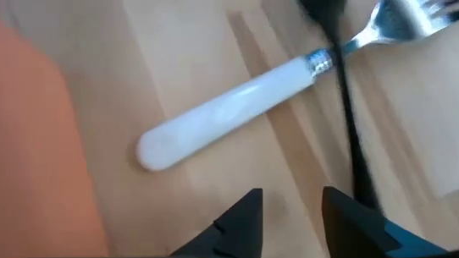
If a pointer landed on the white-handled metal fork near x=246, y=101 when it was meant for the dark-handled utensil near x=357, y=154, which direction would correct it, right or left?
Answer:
right
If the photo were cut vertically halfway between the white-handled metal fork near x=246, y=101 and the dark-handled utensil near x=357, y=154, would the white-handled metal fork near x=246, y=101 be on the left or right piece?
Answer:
left
